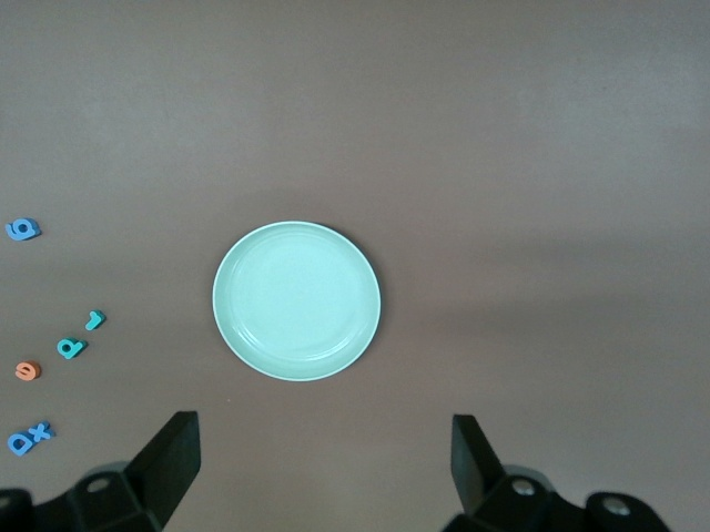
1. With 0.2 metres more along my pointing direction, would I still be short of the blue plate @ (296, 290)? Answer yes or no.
Yes
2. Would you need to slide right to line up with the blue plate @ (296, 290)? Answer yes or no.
No
